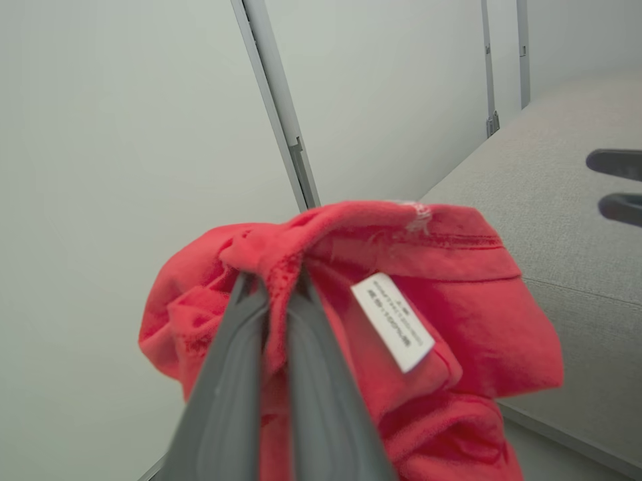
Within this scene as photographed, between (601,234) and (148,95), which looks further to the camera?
(148,95)

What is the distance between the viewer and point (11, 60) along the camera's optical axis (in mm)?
362

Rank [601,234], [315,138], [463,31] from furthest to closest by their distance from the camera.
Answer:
[463,31] > [315,138] > [601,234]

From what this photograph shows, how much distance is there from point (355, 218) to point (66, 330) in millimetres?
567

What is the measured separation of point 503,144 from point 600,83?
46.4 cm

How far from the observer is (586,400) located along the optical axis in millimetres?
407

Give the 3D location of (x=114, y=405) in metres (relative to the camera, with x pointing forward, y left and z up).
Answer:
(0.538, 0.363, -0.295)

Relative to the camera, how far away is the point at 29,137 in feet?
1.288

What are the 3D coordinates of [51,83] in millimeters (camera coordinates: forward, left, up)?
(400, 378, 221)

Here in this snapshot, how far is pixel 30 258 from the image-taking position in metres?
0.417

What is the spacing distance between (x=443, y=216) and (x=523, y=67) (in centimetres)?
164.5

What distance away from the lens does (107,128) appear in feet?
1.516

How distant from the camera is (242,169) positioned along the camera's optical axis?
2.135ft

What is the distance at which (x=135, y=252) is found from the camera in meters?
0.524

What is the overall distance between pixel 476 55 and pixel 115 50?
53.08 inches

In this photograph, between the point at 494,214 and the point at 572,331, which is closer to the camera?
the point at 572,331

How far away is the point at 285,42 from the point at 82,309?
2.126ft

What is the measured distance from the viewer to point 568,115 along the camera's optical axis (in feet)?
2.542

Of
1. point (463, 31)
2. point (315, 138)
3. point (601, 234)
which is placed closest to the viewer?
point (601, 234)

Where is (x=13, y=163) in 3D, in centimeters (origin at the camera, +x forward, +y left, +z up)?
(38.4, 41.7, 10.5)

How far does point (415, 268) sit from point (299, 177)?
0.681 meters

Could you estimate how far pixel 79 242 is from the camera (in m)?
0.459
